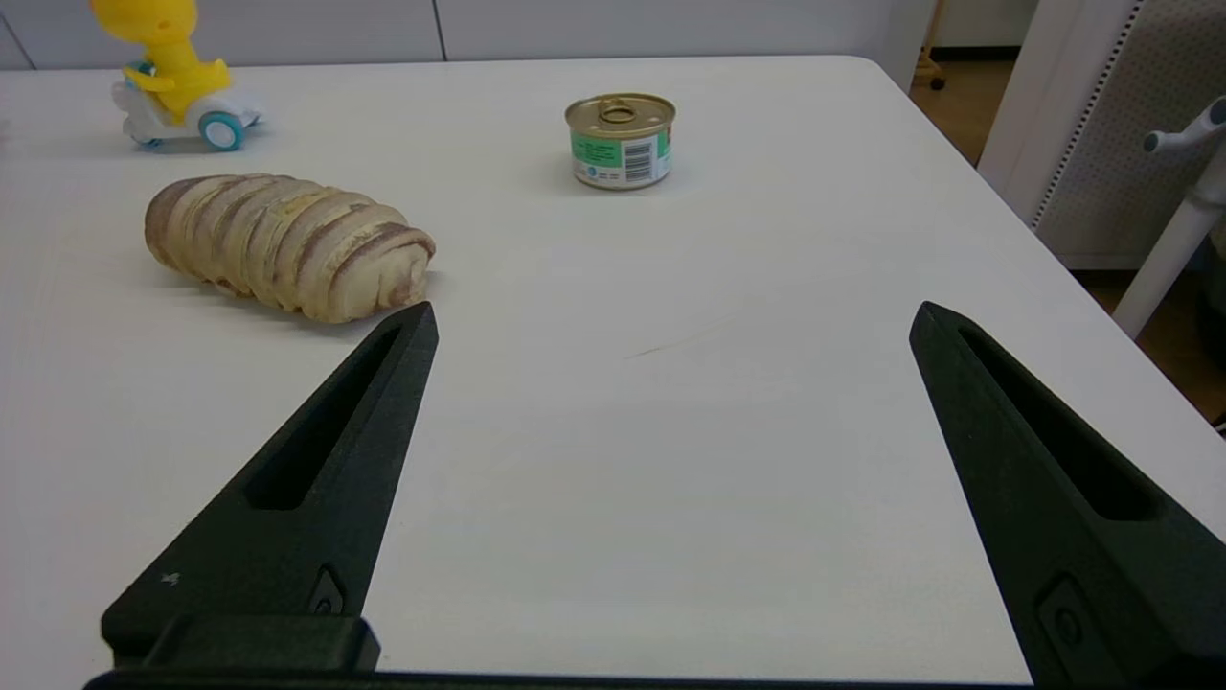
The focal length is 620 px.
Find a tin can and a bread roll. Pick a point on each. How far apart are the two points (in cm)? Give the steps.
Tin can: pixel (619, 140), depth ≈ 37.6 cm
Bread roll: pixel (288, 243), depth ≈ 29.7 cm
Offset in the image plane ≈ 17.7 cm
Depth offset = 37.6 − 29.7 = 7.9 cm
Straight-line distance = √(offset in the image plane² + depth offset²) = √(17.7² + 7.9²) = 19.4 cm
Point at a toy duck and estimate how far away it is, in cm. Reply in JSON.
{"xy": [168, 77], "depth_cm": 42.2}
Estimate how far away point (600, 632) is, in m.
0.221
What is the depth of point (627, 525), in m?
0.247
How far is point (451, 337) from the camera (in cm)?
31.8
